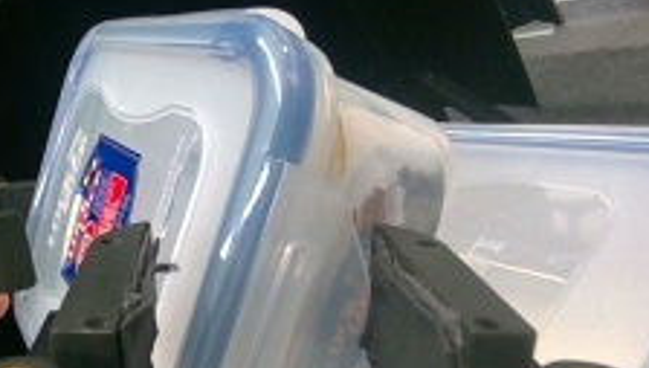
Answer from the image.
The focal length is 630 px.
Q: Give a pixel on any container, and its distance along the optical axis in cm.
A: <204, 123>, 11.2 centimeters
Q: Which is further into the scene, the spot at <134, 123> or the spot at <386, 128>?
A: the spot at <134, 123>
Q: Camera distance of the spot at <265, 340>?
A: 9.8 centimeters
